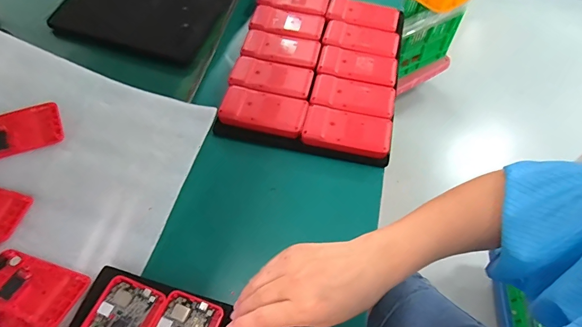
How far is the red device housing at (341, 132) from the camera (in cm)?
51.3
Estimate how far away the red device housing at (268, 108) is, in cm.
51.8
